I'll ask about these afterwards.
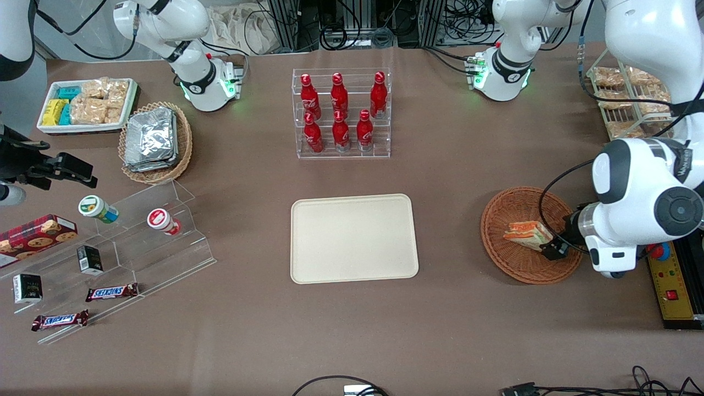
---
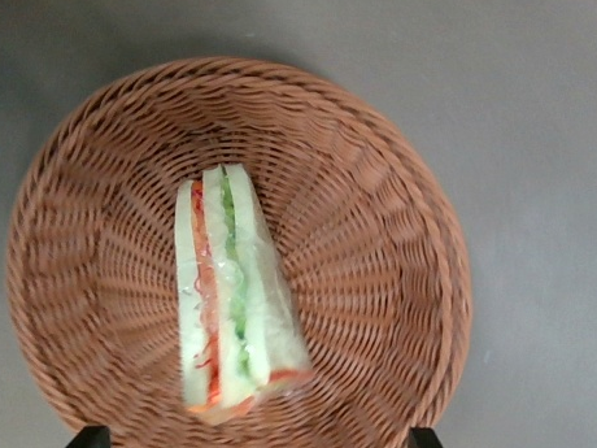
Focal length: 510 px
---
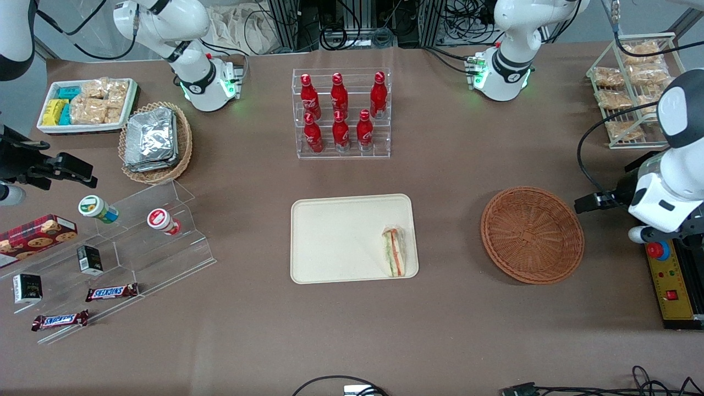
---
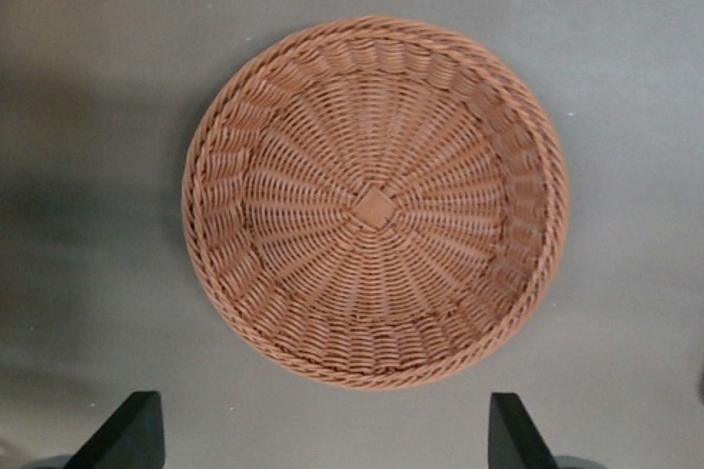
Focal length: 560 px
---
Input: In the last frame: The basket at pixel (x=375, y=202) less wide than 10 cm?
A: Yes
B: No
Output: B
